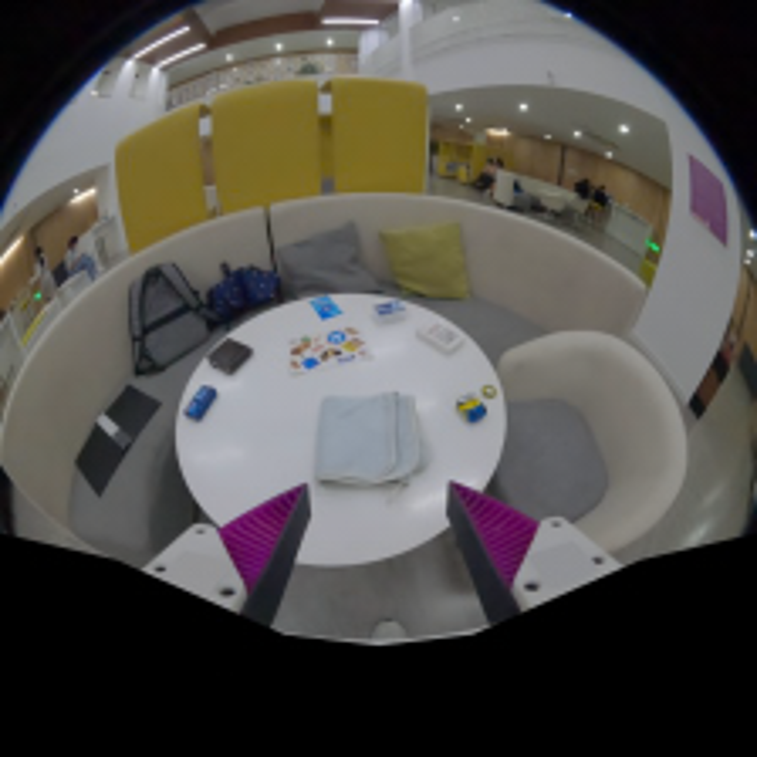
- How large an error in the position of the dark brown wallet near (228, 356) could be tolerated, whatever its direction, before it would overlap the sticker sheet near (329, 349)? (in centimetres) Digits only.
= 11.3
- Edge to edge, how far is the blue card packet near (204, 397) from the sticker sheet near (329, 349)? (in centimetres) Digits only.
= 21.0
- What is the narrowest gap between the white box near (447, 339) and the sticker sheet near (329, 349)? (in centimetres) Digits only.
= 14.5
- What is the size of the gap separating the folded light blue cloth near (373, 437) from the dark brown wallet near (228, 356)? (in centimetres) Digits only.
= 28.6
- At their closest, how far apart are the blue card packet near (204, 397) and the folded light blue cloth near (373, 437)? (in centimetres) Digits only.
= 28.7
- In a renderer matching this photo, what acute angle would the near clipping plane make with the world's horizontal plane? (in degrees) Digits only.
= 44
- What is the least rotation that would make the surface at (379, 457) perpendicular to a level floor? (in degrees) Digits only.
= 81
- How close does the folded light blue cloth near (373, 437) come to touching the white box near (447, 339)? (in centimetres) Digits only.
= 19.8
